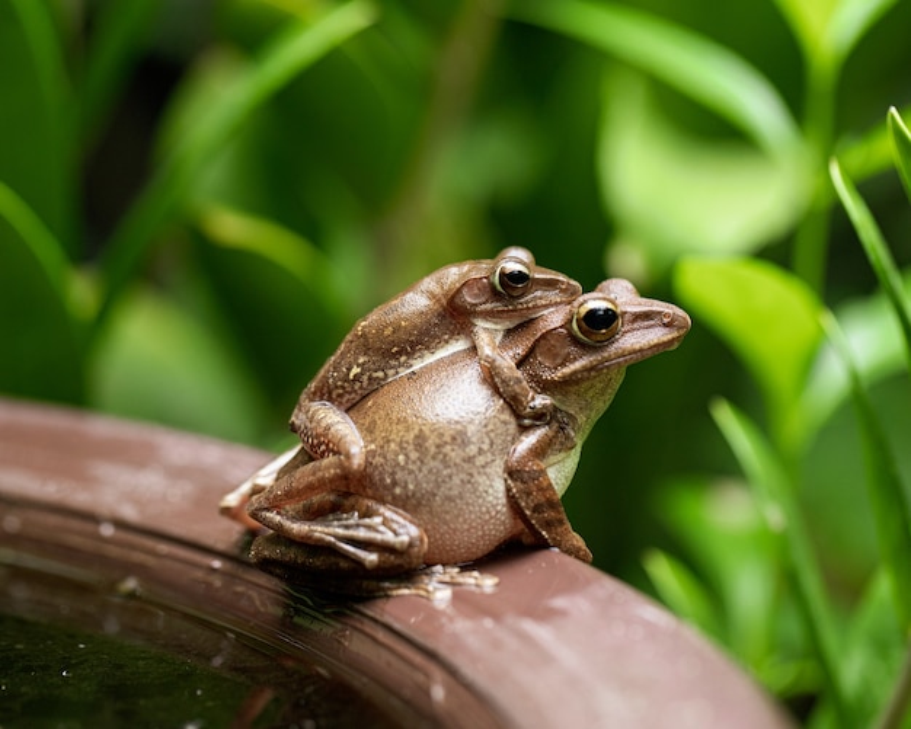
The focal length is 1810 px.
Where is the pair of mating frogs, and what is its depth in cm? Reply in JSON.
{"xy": [448, 427], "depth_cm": 25.2}
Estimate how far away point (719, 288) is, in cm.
30.9
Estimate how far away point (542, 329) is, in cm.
25.9
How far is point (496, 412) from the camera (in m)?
0.26
